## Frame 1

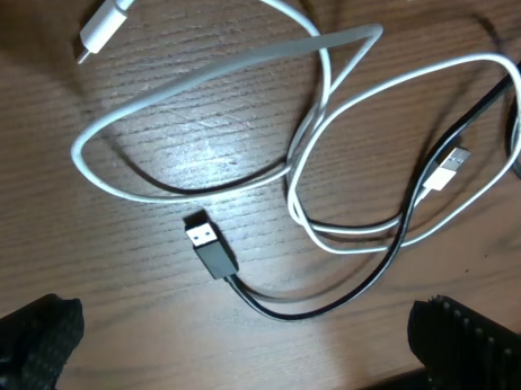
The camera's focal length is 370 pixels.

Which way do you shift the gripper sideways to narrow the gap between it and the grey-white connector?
left

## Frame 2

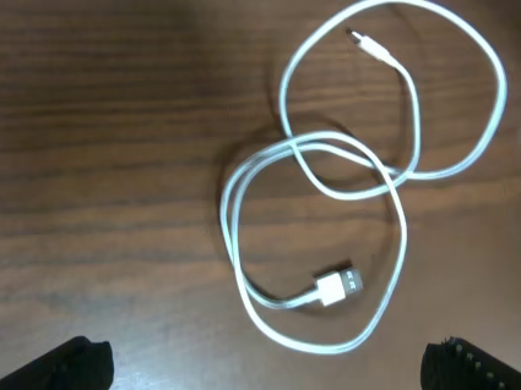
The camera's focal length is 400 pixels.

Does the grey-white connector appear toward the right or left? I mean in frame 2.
right

